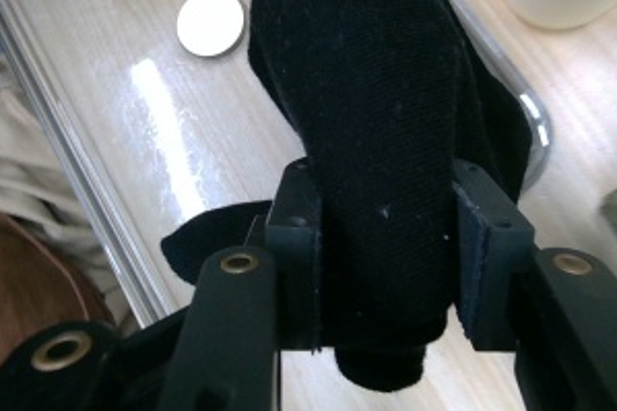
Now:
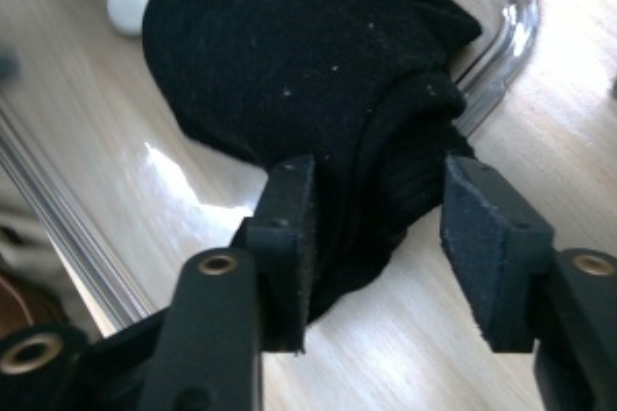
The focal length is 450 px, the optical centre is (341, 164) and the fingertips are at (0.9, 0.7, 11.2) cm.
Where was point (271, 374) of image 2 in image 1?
[289, 378]
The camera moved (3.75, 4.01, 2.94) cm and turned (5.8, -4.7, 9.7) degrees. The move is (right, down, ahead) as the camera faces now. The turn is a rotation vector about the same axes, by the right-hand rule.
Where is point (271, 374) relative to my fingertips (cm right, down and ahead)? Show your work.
Same point in image 1: (289, 378)
Lens distortion: small
With the camera's turn undone = (289, 378) rotated by (-5.8, 4.7, -9.7) degrees = (367, 439)
Shift in x = 367 - 271 = 96 px
Pixels from centre = 367 - 341 = 26 px
Depth = (focal length × move right - pixels from centre × move ahead) / shift = (450 × 3.75 - 26 × 2.94) / 96 = (1687.5 - 76.44) / 96 = 1611.06 / 96 = 16.8 cm
Right of the camera = (x - centre x) × depth / focal length = (271 - 341) × 16.8 / 450 = -2.6 cm
Down from the camera = (y - centre y) × depth / focal length = (374 - 164) × 16.8 / 450 = 7.8 cm
Offset = (right, down, depth) - fingertips = (-2.6, 7.8, 16.8) - (0.9, 0.7, 11.2) = (-3.5, 7.1, 5.6) cm
Between the fingers? no
